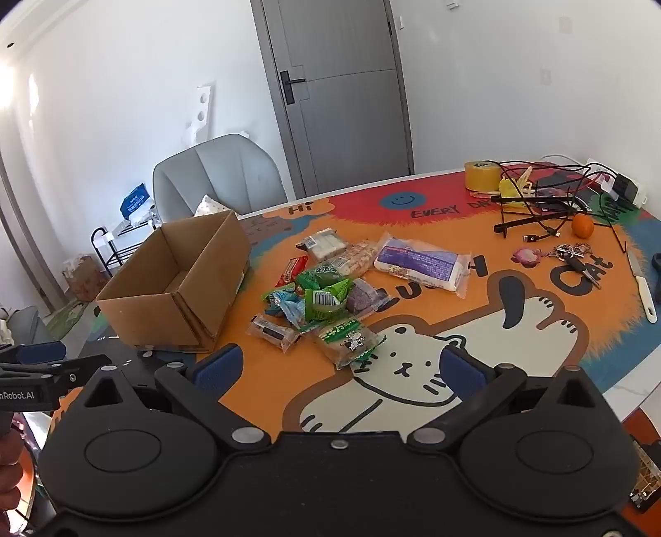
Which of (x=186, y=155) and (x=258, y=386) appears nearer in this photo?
(x=258, y=386)

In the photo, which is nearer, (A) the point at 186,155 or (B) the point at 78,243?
(A) the point at 186,155

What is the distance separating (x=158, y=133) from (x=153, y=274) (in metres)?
1.82

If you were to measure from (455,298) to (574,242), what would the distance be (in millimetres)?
255

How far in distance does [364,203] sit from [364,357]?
1.304ft

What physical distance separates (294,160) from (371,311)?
183.6 cm

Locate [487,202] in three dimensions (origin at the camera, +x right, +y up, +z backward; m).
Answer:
(0.288, 0.137, -0.539)

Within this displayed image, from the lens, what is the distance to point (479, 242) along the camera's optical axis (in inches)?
17.13

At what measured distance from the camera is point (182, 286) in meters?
0.30

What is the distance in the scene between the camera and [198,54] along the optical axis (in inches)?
56.81

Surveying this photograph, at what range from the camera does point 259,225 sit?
62.4cm

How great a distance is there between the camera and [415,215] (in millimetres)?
542

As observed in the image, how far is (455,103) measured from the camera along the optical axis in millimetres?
1240

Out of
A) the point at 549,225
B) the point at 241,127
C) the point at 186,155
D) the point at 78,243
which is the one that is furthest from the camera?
the point at 78,243

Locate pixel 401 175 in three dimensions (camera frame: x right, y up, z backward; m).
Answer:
(0.455, 0.707, -2.138)

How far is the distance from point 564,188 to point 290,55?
5.823 feet

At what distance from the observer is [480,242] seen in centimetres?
43.5

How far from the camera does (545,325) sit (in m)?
0.28

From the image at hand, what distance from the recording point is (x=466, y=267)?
358 millimetres

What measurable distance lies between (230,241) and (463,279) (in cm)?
31.5

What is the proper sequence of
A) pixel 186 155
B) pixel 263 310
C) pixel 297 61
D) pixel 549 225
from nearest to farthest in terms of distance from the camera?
1. pixel 263 310
2. pixel 549 225
3. pixel 186 155
4. pixel 297 61

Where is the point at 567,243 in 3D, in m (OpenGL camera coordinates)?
(0.364, 0.047, -0.391)

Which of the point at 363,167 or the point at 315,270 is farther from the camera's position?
the point at 363,167
